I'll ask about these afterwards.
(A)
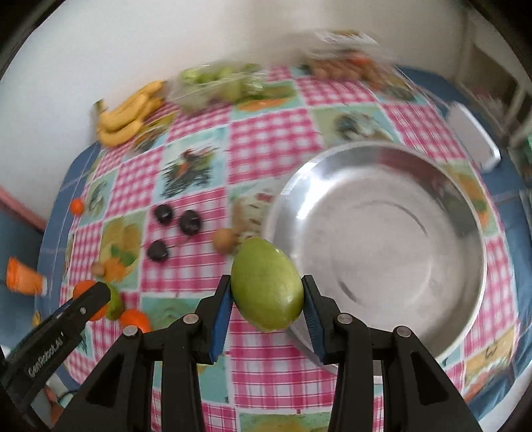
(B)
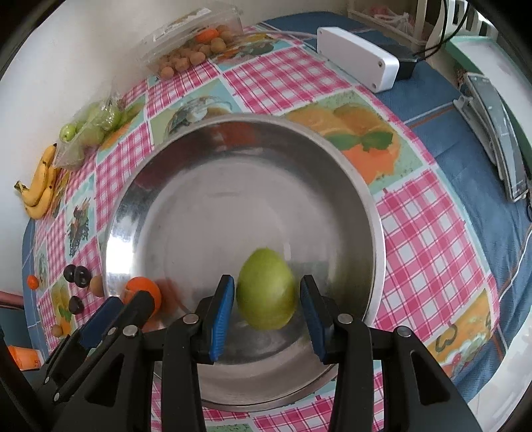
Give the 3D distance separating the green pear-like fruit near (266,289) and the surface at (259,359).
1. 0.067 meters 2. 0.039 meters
1
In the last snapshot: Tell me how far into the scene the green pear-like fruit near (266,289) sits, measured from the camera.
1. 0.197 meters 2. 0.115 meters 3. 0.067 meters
2
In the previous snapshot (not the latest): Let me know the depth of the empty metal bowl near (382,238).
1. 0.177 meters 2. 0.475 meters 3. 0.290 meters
1
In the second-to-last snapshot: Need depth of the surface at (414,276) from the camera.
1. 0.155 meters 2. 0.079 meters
1
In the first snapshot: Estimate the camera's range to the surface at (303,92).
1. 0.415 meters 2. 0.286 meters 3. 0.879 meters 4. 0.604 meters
2
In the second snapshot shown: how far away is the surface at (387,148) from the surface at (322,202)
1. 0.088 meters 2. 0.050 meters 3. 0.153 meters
1
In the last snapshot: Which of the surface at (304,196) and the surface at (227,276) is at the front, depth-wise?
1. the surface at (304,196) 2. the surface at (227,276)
2
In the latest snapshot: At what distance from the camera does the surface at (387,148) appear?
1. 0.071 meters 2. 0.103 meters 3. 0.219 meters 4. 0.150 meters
4
